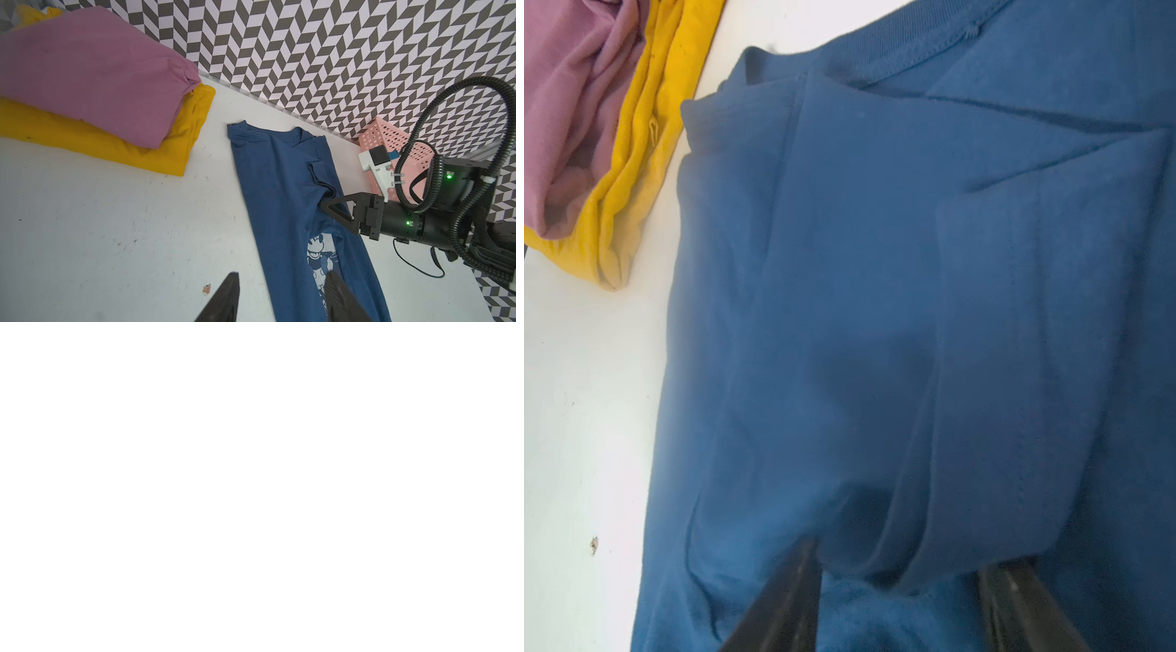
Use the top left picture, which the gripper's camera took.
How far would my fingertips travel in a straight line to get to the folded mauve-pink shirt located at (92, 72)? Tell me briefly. approx 31.0 centimeters
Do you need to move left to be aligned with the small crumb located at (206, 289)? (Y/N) Y
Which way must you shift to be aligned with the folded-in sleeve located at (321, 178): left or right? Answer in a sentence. For the folded-in sleeve located at (321, 178), it's right.
